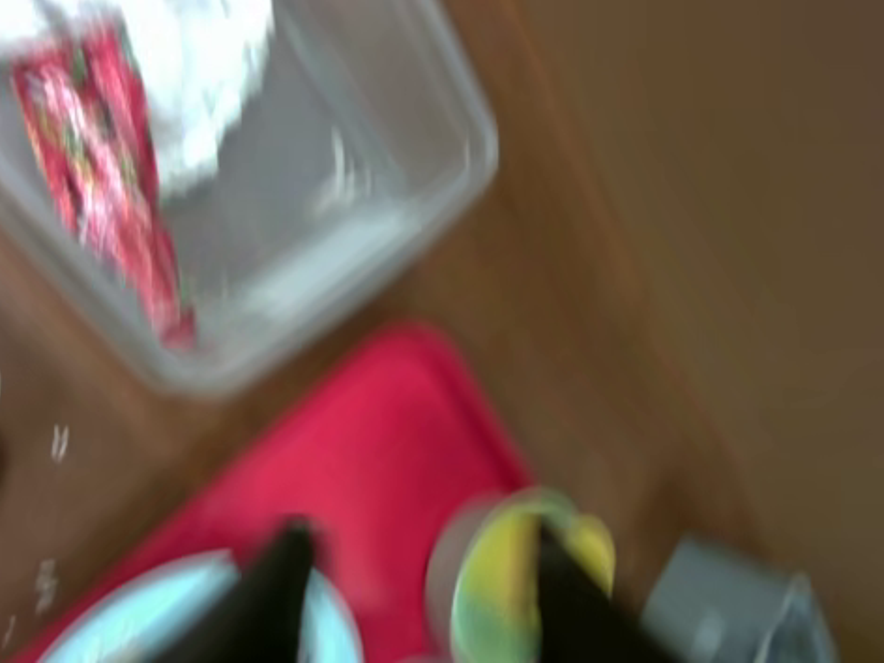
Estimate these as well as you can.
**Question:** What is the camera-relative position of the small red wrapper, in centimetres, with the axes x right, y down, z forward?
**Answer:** [-14.7, -10.3, 25.6]

